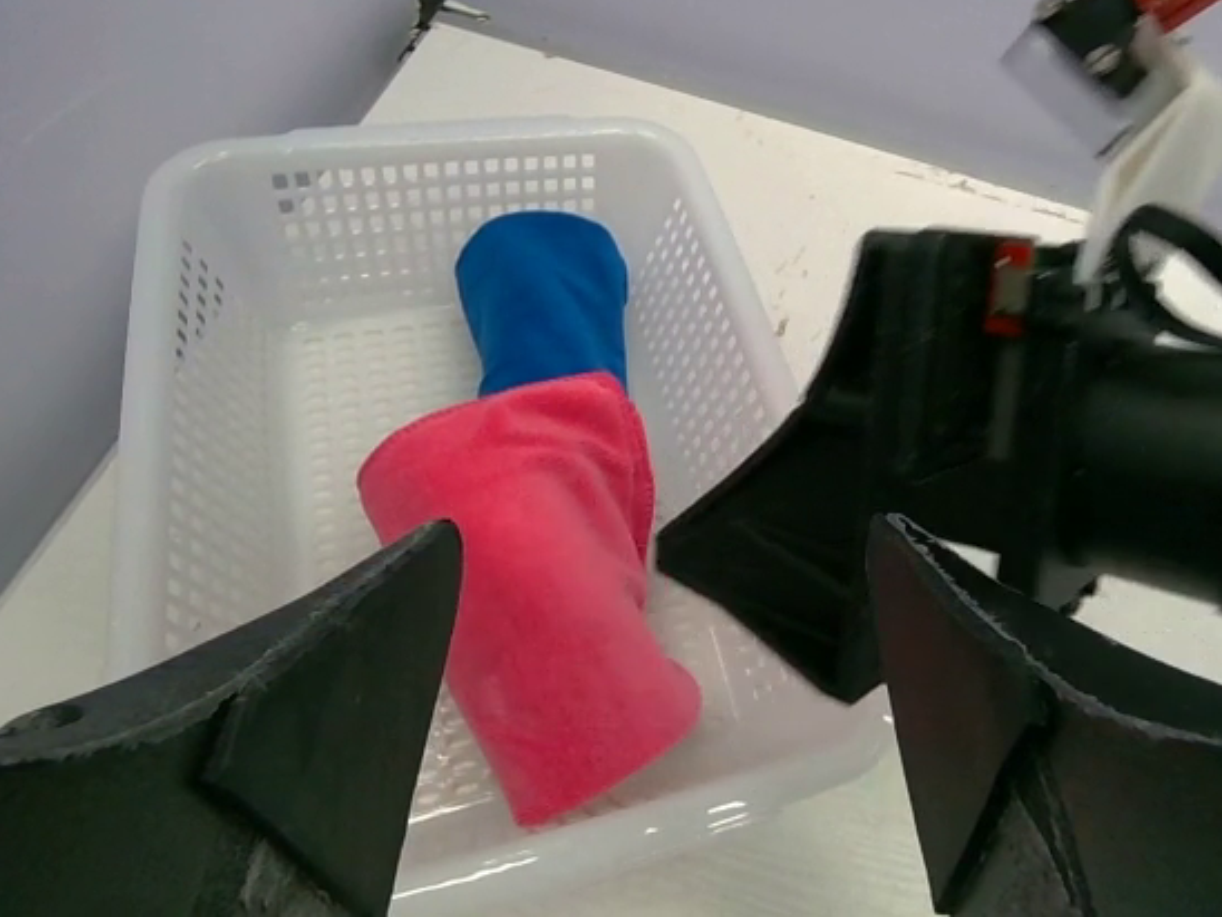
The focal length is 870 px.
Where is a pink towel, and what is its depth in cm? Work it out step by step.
Pixel: (574, 699)
Endpoints: (473, 402), (645, 765)
Apparent size = √((645 − 473)² + (765 − 402)²) = 402 px
Physical size ≈ 15.6 cm
Depth = focal length × physical size ÷ apparent size = 870 × 15.6 ÷ 402 = 33.8 cm
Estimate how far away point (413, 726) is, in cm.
12.3
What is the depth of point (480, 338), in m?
0.43
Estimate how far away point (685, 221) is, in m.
0.45
